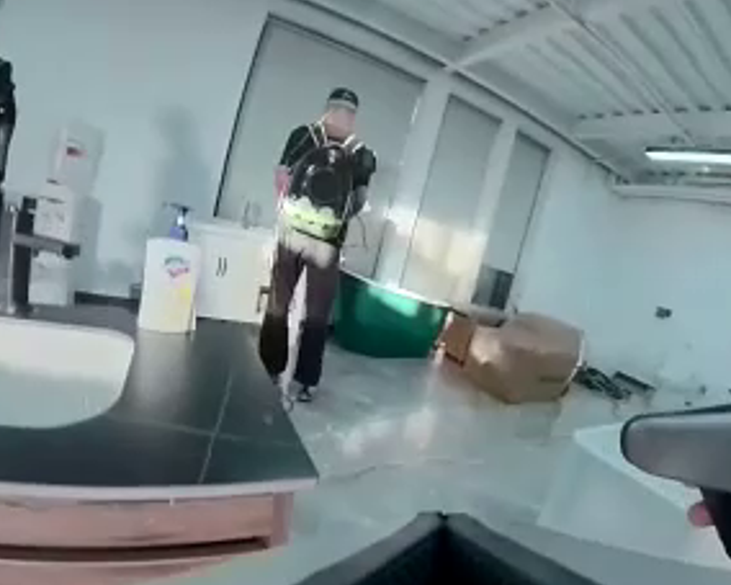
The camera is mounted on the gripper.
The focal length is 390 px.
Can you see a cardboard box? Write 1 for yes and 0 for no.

1

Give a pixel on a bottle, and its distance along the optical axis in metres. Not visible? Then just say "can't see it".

<168, 282>, 0.61 m

